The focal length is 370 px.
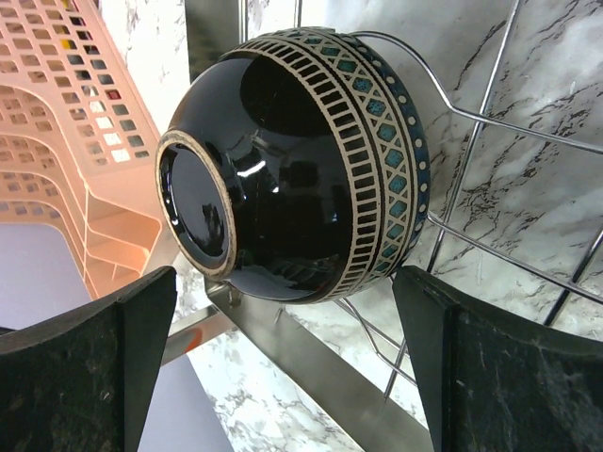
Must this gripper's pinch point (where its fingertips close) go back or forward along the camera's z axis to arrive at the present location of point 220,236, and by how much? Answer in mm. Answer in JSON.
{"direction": "back", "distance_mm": 29}

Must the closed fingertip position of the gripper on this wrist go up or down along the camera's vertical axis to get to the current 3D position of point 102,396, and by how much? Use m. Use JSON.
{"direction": "down", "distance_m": 0.024}

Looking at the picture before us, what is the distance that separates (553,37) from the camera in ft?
0.415

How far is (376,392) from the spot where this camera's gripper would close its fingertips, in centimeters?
8.7

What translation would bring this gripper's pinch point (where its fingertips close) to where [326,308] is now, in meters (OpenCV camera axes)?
(0.024, 0.041, 0.125)

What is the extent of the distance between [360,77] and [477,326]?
0.241 ft

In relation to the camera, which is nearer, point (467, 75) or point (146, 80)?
point (467, 75)

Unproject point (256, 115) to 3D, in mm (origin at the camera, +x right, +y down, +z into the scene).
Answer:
(-13, -32, 106)

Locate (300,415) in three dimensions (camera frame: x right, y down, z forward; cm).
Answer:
(-0.3, 18.5, 36.3)

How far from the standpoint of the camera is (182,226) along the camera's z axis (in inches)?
5.43

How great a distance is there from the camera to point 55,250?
1.998ft

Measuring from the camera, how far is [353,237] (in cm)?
11.3

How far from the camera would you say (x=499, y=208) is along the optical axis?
0.519 feet

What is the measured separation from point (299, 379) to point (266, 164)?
5.03 inches

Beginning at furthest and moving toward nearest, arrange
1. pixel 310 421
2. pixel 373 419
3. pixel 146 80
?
pixel 146 80, pixel 310 421, pixel 373 419

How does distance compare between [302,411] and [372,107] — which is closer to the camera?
[372,107]

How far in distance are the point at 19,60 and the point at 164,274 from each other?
376 millimetres

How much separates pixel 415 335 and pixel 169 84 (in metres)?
0.332

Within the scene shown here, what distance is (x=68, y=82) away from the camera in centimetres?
38.1

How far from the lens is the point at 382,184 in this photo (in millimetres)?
109

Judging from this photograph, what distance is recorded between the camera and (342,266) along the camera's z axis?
11.8cm

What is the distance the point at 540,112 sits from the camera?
13.6 cm

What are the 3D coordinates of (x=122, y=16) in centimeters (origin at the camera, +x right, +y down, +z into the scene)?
(-19.1, -22.3, 38.7)

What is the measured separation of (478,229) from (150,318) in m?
0.141

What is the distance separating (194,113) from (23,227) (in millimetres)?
647

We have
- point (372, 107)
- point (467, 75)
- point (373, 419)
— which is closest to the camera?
point (372, 107)

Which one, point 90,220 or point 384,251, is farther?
point 90,220
